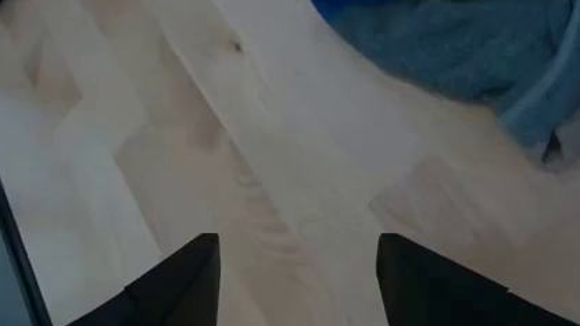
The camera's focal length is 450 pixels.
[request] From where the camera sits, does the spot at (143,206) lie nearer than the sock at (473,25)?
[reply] no
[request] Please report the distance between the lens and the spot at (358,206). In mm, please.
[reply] 246 mm
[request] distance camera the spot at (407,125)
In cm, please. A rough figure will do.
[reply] 24 cm
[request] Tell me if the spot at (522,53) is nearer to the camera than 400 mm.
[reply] yes
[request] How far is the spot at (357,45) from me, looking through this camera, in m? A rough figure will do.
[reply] 0.26 m
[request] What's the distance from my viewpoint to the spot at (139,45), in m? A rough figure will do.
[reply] 0.33 m
